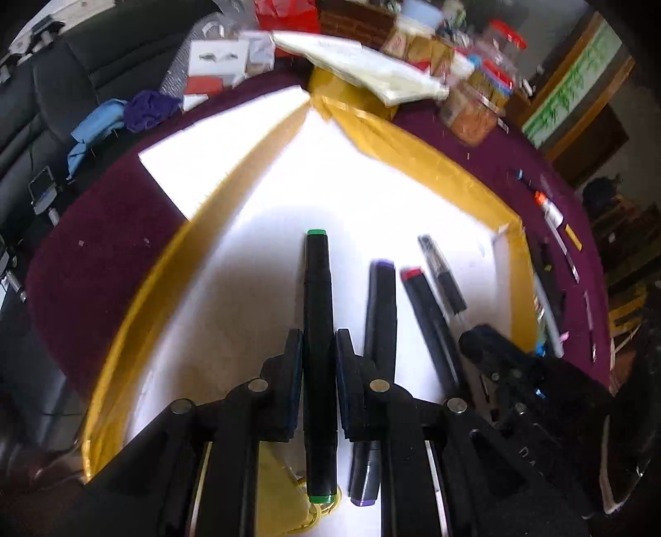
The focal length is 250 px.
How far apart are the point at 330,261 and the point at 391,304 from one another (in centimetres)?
4.4

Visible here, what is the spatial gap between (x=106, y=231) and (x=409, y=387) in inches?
8.58

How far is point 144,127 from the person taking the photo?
0.56 meters

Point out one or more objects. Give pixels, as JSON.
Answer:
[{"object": "bamboo painting", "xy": [574, 83]}]

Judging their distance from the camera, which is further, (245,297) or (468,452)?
(245,297)

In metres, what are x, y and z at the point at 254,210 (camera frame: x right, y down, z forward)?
(-0.039, -0.037, 0.149)

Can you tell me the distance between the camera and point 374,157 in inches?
7.85

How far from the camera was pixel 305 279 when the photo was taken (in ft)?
0.44

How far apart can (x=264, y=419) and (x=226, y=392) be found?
0.05 metres

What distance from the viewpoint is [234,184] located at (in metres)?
0.12

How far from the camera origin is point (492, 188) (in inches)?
10.65

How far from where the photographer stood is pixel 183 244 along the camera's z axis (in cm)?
9.8

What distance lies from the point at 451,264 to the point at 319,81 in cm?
22.5

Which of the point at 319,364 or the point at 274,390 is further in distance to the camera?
the point at 319,364

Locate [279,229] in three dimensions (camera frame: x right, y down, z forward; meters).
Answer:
(-0.023, -0.025, 0.150)

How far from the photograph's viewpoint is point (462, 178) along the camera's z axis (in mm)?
187

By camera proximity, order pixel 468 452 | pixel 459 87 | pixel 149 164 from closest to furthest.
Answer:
pixel 468 452 < pixel 149 164 < pixel 459 87

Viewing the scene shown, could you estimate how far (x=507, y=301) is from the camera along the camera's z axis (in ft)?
0.58
